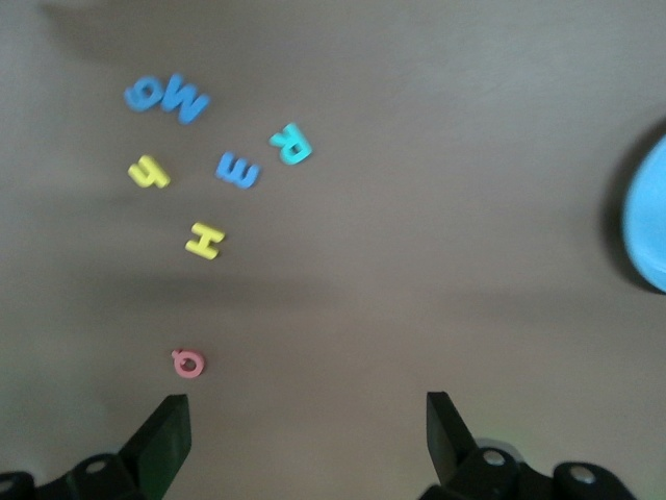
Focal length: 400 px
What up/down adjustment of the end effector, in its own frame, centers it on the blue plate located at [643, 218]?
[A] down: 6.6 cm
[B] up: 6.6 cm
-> B
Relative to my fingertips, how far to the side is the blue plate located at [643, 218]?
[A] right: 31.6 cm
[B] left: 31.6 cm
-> A
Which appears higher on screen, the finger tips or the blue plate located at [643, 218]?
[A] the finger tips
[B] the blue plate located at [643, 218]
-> B
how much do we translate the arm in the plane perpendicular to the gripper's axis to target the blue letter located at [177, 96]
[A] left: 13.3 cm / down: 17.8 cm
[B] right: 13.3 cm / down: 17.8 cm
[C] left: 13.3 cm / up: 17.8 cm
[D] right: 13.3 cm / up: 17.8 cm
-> C
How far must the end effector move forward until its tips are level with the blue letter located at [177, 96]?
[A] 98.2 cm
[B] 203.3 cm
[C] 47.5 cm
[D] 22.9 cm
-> D
